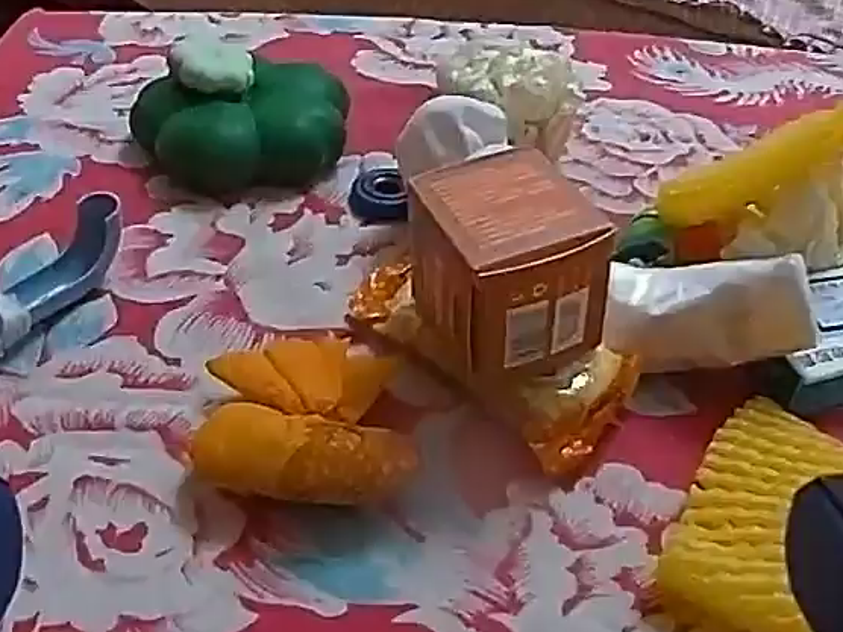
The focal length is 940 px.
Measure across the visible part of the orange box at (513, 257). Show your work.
Real size ≈ 6.5 cm
Edges: (509, 151), (518, 372)
Size in pixels = √((518 − 509)² + (372 − 151)²) = 221 px
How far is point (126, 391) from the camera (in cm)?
28.1
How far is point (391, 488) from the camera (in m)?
0.253
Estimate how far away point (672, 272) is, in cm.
29.3
